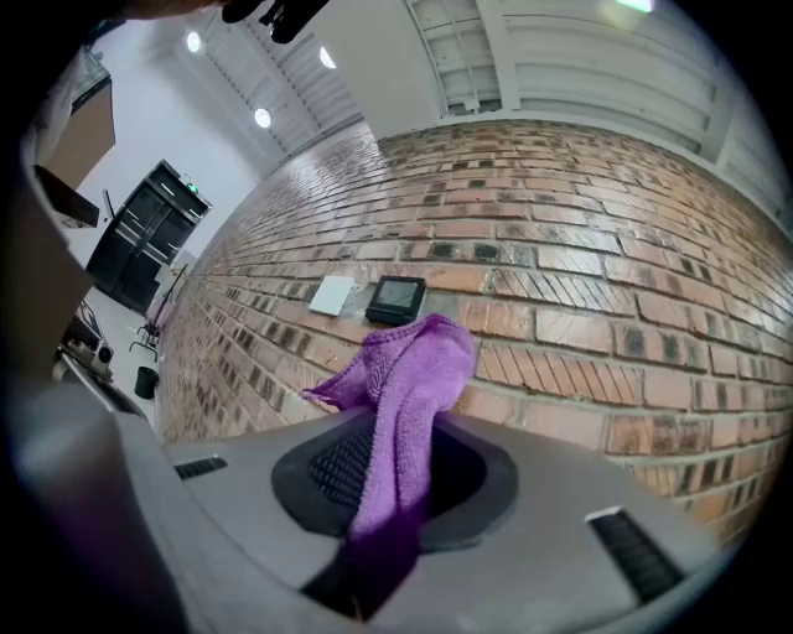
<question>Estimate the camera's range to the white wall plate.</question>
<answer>38.6 cm</answer>
